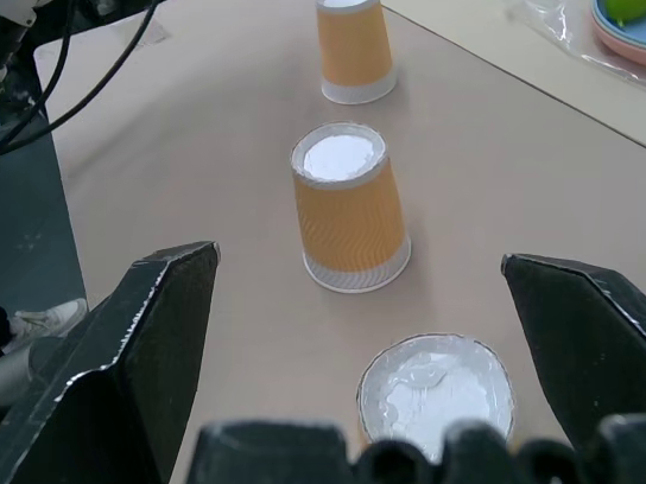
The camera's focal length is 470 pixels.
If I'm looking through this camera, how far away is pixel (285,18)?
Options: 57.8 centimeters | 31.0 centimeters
57.8 centimeters
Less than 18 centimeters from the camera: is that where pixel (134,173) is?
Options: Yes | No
No
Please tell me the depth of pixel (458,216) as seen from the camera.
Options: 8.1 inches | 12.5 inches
12.5 inches
